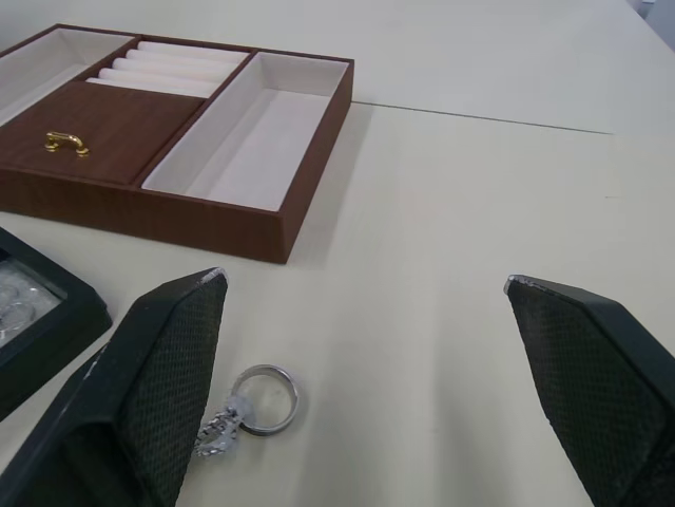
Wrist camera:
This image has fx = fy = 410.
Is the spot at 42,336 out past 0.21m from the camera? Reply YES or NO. NO
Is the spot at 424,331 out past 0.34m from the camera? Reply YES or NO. NO
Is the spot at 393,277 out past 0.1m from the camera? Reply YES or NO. YES
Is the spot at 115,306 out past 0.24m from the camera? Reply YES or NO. NO
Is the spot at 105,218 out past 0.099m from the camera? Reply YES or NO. YES
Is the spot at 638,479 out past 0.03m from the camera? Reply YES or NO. YES
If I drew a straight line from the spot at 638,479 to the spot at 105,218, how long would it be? 0.20m
